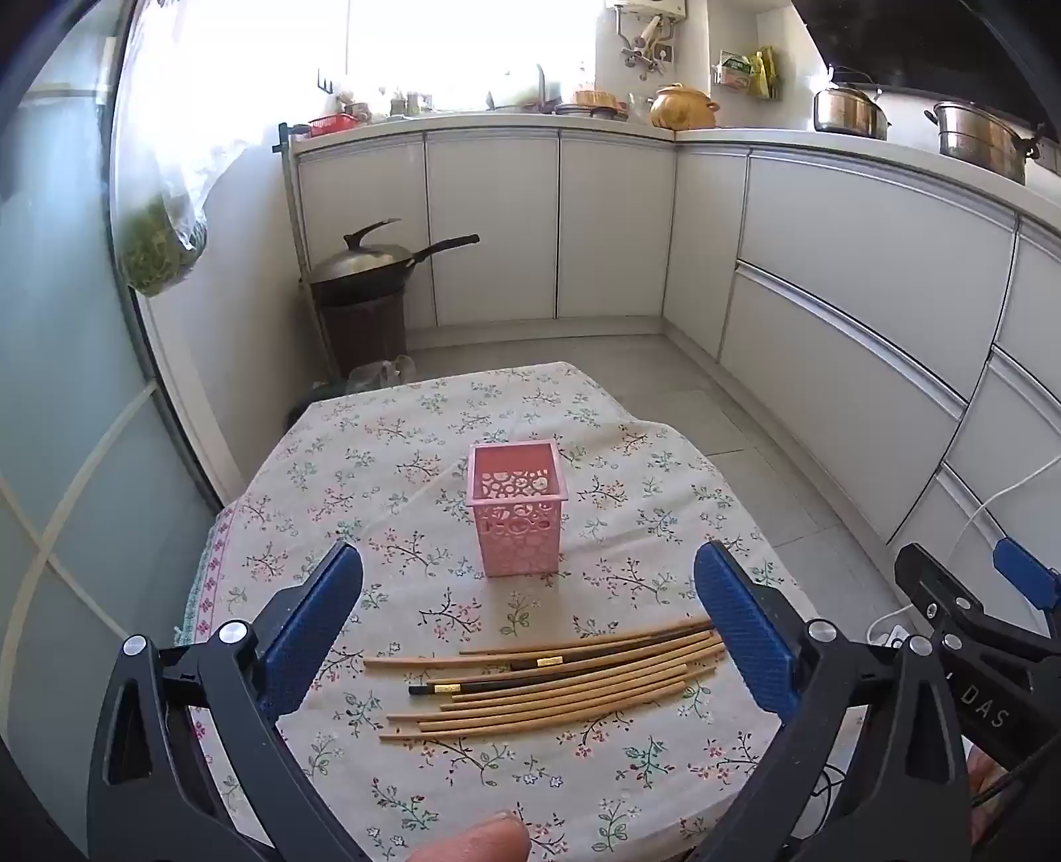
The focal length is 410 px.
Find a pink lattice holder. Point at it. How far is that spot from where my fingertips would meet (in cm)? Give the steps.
Where the fingertips would meet: at (529, 540), depth ≈ 13.1 cm
Pink lattice holder: at (510, 534), depth ≈ 32.6 cm
Forward = object depth - fingertip depth = 32.6 - 13.1 = 19.5 cm
Right of the fingertips ≈ -1.6 cm
Down from the fingertips ≈ 4.7 cm
Straight-line distance = √(forward² + right² + down²) = √(19.5² + (-1.6)² + 4.7²) = 20.1 cm
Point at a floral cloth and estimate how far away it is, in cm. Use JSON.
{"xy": [370, 471], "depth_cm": 47.0}
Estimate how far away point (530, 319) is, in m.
1.352
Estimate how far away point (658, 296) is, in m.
1.373
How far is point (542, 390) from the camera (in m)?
0.616
